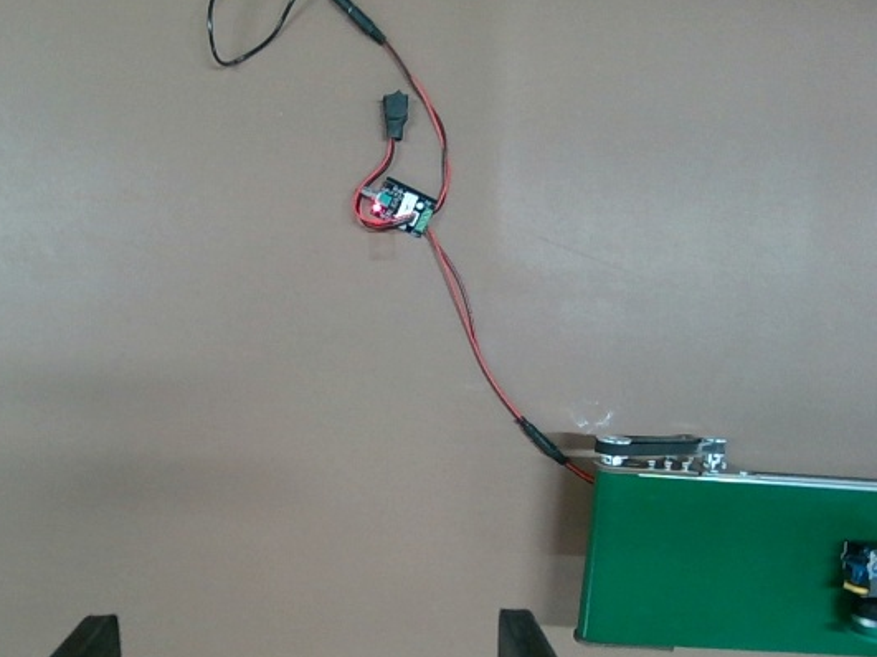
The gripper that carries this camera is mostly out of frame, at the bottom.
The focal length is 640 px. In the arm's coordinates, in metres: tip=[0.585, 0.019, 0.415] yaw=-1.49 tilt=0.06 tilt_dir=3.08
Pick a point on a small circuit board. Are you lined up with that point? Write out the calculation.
Small circuit board: pixel (398, 200)
Going straight down, the gripper lands at: (346, 387)
Gap right in the image ≈ 0.048 m
Gap up in the image ≈ 0.163 m
Image right, in the arm's axes = (cos(yaw), sin(yaw)) = (cos(-1.49), sin(-1.49)) = (0.081, -0.997)
Image up, in the arm's axes = (-sin(yaw), cos(yaw)) = (0.997, 0.081)
Move = gap right × image right + gap up × image up = 0.048 × (0.081, -0.997) + 0.163 × (0.997, 0.081) = (0.166, -0.035) m
Goal = tip + move = (0.585, 0.019) + (0.166, -0.035) = (0.751, -0.016) m
Length of the move = √(0.166² + (-0.035)²) = 0.170 m
Lined up (within 0.02 m)? 0.170 ≥ 0.02, so no
